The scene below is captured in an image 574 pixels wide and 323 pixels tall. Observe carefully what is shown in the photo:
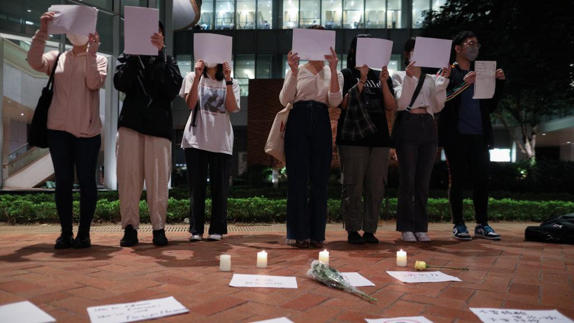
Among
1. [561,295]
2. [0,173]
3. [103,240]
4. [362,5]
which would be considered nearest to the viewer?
[561,295]

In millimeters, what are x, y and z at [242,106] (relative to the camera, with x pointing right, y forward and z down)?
(-2550, 23609, -3127)

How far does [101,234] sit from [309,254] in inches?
93.4

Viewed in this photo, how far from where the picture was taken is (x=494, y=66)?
4.11 meters

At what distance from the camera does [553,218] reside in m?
4.48

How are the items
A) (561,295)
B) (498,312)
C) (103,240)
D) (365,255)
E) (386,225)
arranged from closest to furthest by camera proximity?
(498,312)
(561,295)
(365,255)
(103,240)
(386,225)

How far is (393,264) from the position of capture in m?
2.99

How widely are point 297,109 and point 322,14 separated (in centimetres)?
2083

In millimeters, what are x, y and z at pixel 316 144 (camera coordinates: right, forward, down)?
(261, 3666, -147)

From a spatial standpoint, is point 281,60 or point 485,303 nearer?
point 485,303

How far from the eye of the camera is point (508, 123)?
81.9 ft

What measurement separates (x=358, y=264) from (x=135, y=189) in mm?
1978

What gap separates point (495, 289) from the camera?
7.77ft

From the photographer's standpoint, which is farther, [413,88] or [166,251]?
[413,88]

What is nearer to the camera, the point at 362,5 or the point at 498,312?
the point at 498,312

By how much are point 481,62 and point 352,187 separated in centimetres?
184

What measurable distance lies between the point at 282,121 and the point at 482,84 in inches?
81.3

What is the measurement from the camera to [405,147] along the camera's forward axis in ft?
13.2

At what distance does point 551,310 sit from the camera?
2006 millimetres

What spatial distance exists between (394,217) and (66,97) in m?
4.82

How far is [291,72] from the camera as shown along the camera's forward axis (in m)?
3.57

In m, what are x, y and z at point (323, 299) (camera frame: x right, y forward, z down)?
(0.18, 2.07, 0.69)

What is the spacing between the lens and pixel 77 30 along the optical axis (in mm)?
3205
